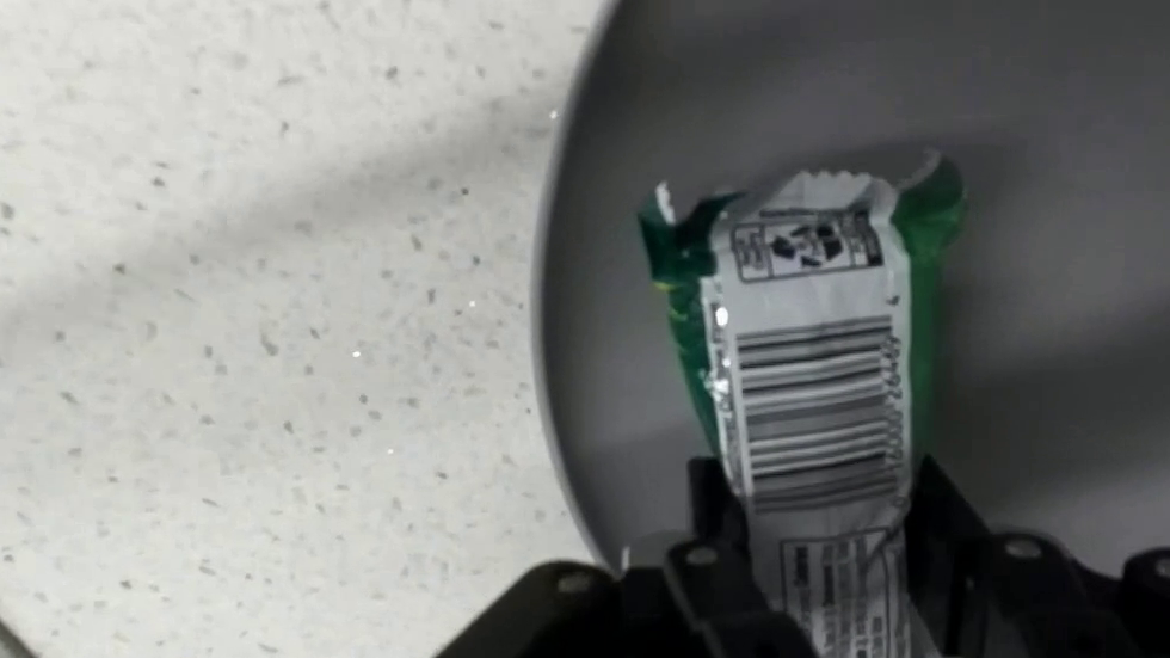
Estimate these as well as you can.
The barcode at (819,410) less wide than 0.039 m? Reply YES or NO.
YES
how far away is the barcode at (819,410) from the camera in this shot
144 mm
